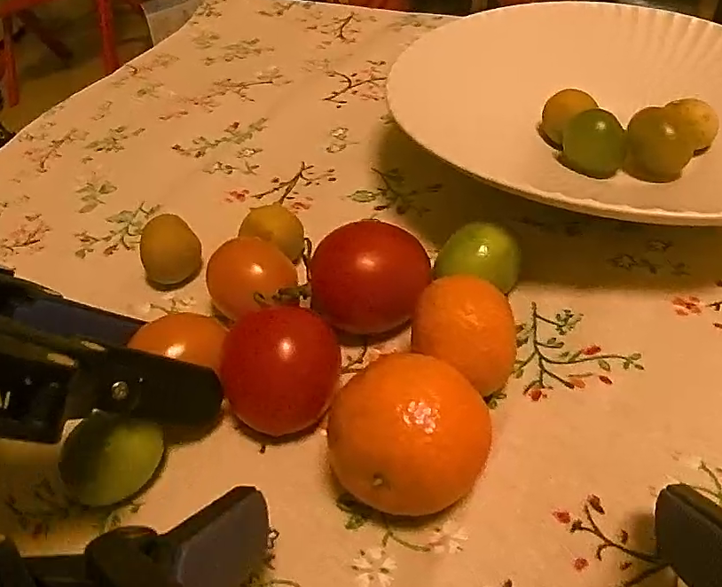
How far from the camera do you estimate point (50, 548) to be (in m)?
0.178

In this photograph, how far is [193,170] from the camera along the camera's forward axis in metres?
0.327

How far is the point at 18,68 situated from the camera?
1.743 metres

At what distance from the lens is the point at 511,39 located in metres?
0.320

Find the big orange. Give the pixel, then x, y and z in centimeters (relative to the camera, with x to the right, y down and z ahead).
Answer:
(410,433), at (1.1, 3.3, 15.2)

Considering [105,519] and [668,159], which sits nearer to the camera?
[105,519]

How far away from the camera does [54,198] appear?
0.338 metres

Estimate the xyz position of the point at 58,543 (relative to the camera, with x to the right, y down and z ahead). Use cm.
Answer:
(-9.6, 7.4, 17.9)

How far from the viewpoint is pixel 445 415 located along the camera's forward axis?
0.153 metres

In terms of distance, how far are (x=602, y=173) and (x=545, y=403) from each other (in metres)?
0.119

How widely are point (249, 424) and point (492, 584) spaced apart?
0.279ft

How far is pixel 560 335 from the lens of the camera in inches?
8.11

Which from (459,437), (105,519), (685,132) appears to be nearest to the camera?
(459,437)

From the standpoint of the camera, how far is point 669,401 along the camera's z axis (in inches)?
6.95

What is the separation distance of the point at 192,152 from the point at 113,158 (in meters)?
0.054

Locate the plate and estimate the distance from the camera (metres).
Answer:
(645, 41), 0.313 metres

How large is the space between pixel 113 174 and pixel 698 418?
1.010ft

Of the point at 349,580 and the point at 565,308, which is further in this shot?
the point at 565,308

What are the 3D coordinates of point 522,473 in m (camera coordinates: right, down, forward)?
(0.043, 0.049, 0.170)
